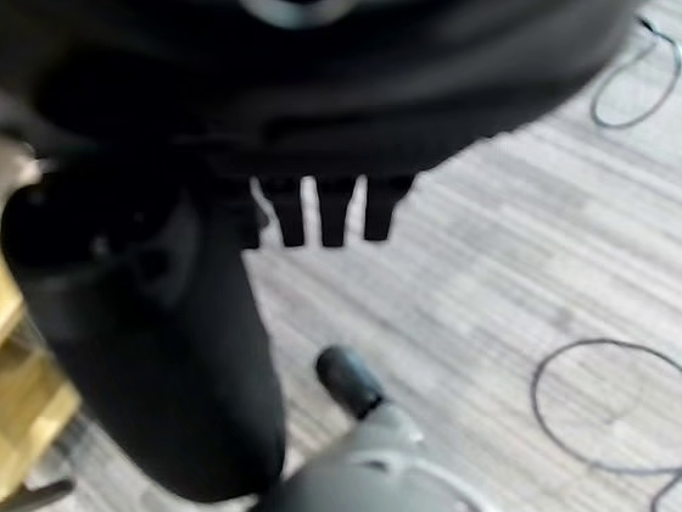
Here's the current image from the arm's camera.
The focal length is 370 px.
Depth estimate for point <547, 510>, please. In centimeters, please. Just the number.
49.6

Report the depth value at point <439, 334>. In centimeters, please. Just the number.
57.4

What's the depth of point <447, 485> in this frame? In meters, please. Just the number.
0.171

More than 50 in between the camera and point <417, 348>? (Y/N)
N

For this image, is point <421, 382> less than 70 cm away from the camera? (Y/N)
Y

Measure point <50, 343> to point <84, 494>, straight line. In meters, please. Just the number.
0.734

